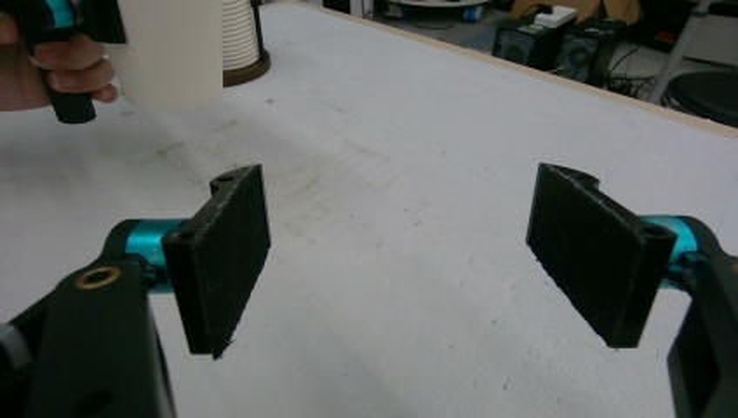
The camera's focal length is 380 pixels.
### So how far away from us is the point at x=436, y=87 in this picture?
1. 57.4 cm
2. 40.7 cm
2

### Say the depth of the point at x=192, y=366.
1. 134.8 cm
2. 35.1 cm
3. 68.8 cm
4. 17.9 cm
4

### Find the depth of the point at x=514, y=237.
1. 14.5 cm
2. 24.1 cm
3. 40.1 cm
2

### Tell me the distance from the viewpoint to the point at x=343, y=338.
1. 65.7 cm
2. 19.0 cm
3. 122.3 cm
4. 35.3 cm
2

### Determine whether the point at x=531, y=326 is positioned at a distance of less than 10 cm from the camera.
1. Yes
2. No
2

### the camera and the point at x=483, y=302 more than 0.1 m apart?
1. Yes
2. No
1

